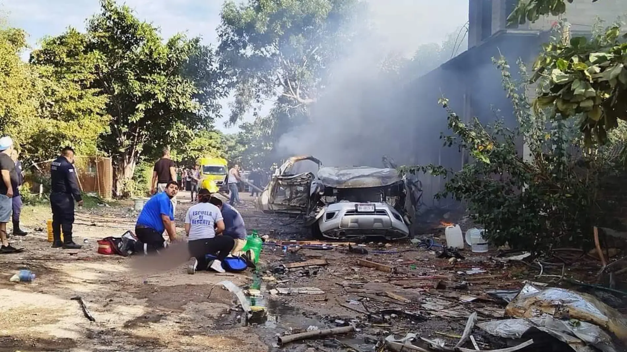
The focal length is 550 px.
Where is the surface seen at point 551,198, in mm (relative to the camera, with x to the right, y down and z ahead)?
(3197, 302, 7375)

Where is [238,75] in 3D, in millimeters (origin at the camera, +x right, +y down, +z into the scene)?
(-3849, -5161, 28125)

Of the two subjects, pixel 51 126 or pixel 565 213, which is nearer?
pixel 565 213

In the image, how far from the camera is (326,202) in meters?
11.4

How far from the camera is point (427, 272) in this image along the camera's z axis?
25.2 feet

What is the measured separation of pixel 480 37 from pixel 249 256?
40.0ft

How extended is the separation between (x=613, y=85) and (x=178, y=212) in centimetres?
1554

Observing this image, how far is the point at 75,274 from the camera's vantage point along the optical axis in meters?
6.62

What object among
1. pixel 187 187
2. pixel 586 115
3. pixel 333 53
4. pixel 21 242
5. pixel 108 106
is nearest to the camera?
pixel 586 115

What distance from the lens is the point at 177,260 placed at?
23.8 ft

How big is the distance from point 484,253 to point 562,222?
1.94 m

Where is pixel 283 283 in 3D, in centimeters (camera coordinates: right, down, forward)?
(-36, 131, 668)

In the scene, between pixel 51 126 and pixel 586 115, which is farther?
pixel 51 126

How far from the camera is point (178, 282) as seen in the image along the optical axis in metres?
6.30

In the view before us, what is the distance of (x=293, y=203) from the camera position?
1281 centimetres

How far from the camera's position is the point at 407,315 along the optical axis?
520 centimetres

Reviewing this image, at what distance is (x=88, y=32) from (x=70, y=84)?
3.80m

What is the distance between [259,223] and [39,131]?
6259 millimetres

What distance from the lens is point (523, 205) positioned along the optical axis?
7.66m

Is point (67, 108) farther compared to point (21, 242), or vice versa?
point (67, 108)

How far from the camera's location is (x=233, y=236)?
7.44 metres

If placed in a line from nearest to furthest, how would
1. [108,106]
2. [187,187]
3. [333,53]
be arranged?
1. [108,106]
2. [333,53]
3. [187,187]

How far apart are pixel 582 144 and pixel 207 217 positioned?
482cm
